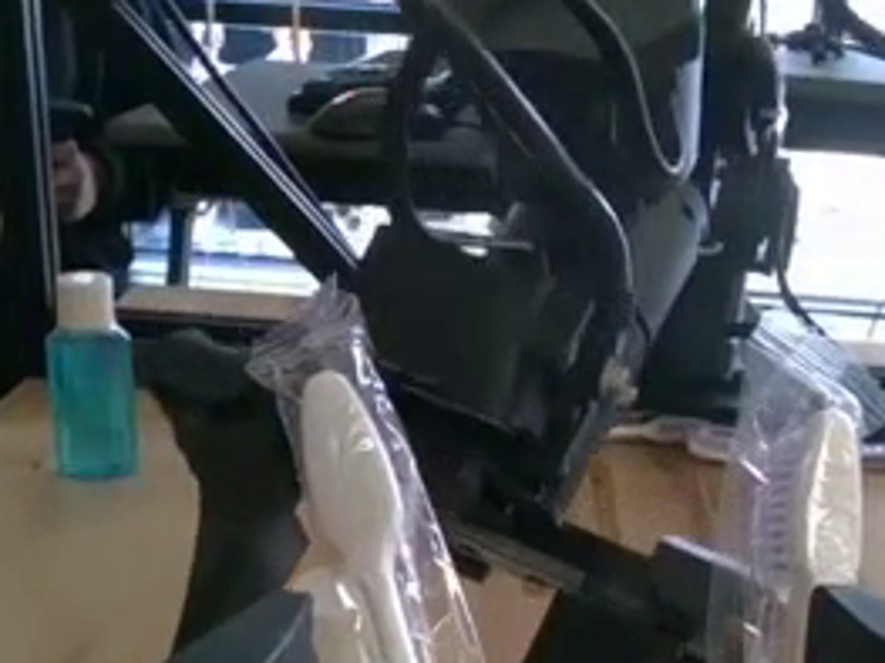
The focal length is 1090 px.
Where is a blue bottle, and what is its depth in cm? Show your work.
Position in the image: (92, 344)
Edges: (92, 274), (92, 479)
Span in the image = 479 - 274 = 205 px
True span ≈ 8.9 cm
Distance = focal length * true span / span in the image = 1090 * 8.9 / 205 = 47.3 cm
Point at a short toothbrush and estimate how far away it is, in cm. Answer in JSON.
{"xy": [355, 496], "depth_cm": 17.5}
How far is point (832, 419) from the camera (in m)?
0.182
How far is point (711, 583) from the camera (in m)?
0.258
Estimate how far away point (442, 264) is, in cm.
26.6
